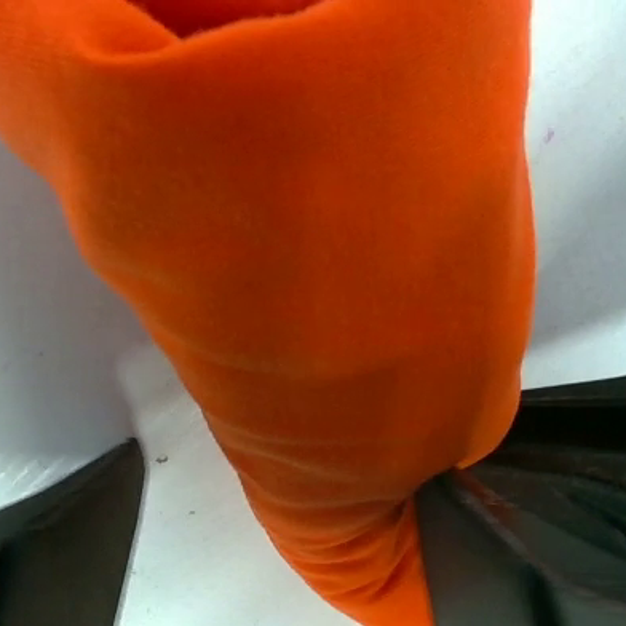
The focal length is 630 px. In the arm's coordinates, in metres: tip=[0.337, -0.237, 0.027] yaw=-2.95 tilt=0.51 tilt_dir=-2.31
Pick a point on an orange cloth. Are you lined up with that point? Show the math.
Orange cloth: at (296, 179)
Spot straight below the gripper: (277, 461)
Offset right in the picture ≈ -0.008 m (as if seen from straight overhead; perspective puts the point's pixel right of the landing spot)
Offset up in the picture ≈ 0.075 m
Picture right, in the arm's axes = (cos(yaw), sin(yaw)) = (cos(-2.95), sin(-2.95)) = (-0.982, -0.190)
Picture up, in the arm's axes = (-sin(yaw), cos(yaw)) = (0.190, -0.982)
Move = offset right · picture right + offset up · picture up = -0.008 · (-0.982, -0.190) + 0.075 · (0.190, -0.982) = (0.022, -0.072) m
Target = tip + move = (0.337, -0.237) + (0.022, -0.072) = (0.359, -0.309) m
Length of the move = √(0.022² + (-0.072)²) = 0.075 m
Lined up (within 0.02 m)? 0.075 ≥ 0.02, so no
